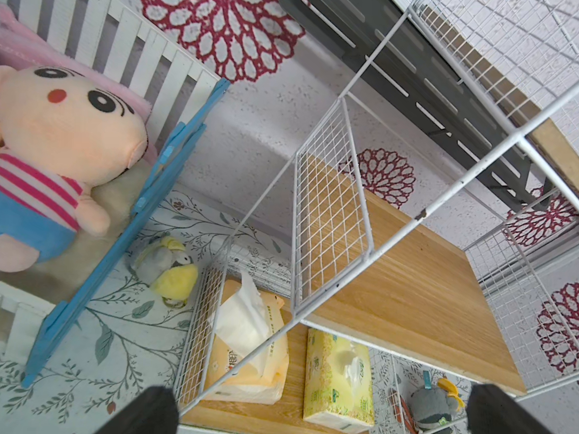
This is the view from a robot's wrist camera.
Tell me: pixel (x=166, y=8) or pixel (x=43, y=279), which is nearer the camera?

Pixel (x=43, y=279)

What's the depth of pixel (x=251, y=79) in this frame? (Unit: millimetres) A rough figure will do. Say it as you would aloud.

Four hundred eighty-five millimetres

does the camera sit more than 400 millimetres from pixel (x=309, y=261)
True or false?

False

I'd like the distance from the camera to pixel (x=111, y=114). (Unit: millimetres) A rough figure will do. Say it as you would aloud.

Three hundred twenty-four millimetres

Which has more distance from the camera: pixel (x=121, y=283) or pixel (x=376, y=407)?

Pixel (x=376, y=407)

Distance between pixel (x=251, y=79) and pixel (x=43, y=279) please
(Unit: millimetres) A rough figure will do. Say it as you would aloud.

Three hundred thirty-three millimetres

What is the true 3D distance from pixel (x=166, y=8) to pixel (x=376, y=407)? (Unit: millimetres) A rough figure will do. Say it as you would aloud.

Six hundred thirty-two millimetres

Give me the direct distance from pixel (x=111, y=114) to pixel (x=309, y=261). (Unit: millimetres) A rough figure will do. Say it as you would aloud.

Two hundred twenty-seven millimetres

